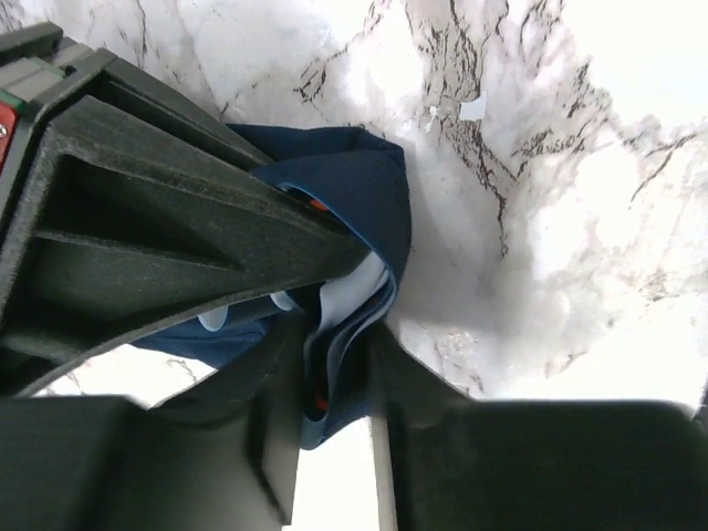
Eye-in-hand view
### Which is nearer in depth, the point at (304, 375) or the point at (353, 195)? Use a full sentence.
Of the point at (304, 375) and the point at (353, 195), the shallower in depth is the point at (304, 375).

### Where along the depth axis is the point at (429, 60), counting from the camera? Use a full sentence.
The camera sees the point at (429, 60) at a depth of 0.120 metres.

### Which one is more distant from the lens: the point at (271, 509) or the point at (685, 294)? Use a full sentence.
Of the point at (271, 509) and the point at (685, 294), the more distant from the viewpoint is the point at (685, 294).

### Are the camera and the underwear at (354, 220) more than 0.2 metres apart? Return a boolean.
False

